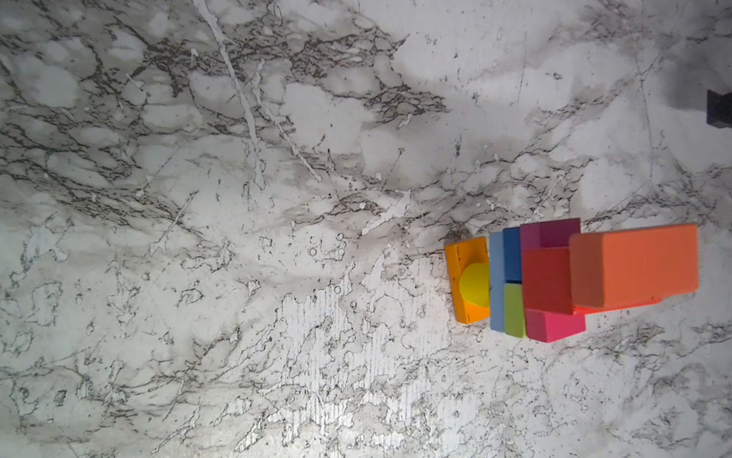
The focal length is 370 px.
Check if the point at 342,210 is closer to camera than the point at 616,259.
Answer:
no
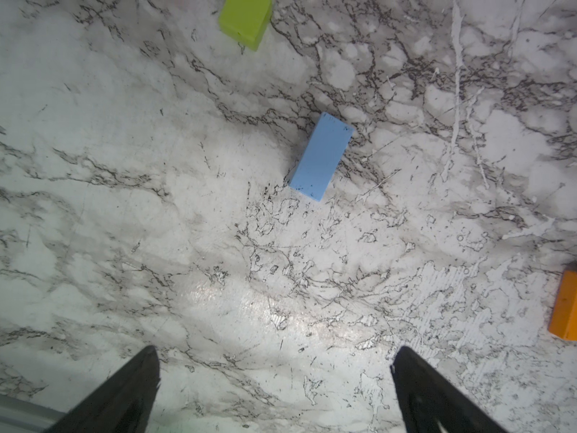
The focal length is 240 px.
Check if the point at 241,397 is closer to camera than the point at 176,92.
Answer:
no
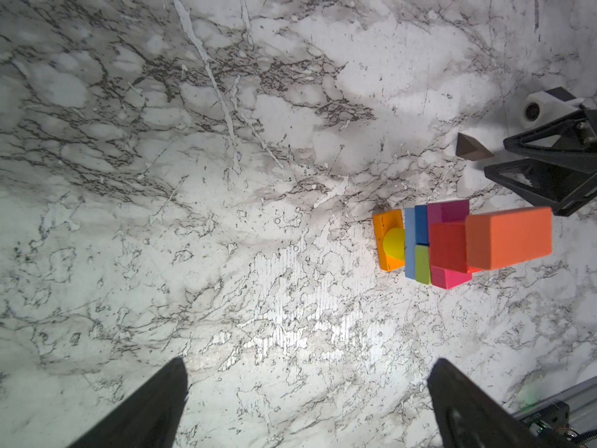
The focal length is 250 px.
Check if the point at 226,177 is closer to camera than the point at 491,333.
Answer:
yes
